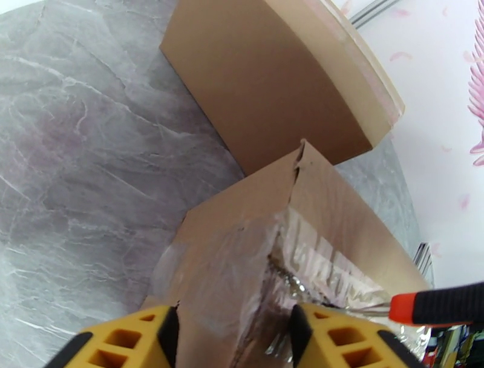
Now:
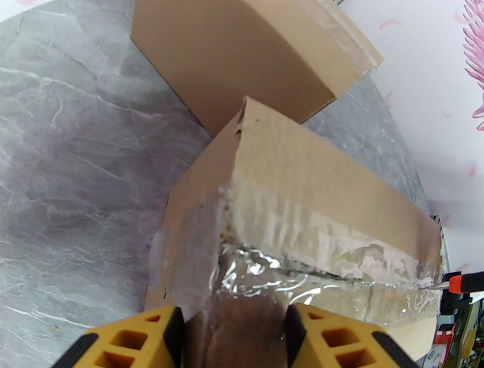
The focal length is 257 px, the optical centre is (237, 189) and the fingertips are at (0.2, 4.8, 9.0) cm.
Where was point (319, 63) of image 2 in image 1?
[362, 115]
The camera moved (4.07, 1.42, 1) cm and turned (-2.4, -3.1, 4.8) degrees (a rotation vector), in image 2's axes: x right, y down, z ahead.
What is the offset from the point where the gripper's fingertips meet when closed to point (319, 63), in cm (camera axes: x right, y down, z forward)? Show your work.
In image 1: (362, 115)
Lens distortion: too large to triangulate
Depth: about 14.6 cm
Right of the camera: about 5.4 cm
Down from the camera: about -8.3 cm
From the fingertips = (right, down, depth) - fingertips = (5.4, -8.3, 14.6) - (0.2, 4.8, 9.0) = (5.2, -13.1, 5.6) cm
If I closed now, would that point be between the fingertips? no
